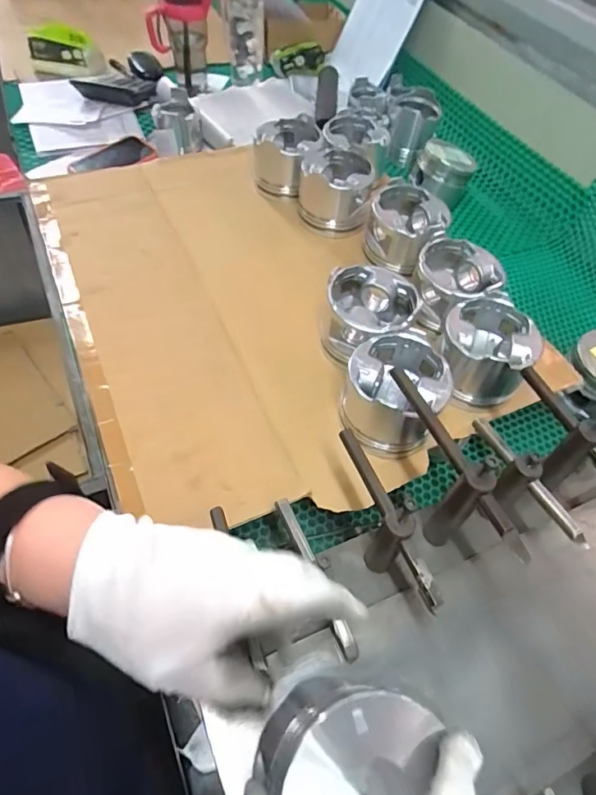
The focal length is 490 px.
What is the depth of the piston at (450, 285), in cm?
60.1
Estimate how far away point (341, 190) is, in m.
0.666
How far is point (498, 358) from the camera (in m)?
0.507
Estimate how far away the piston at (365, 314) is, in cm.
55.8
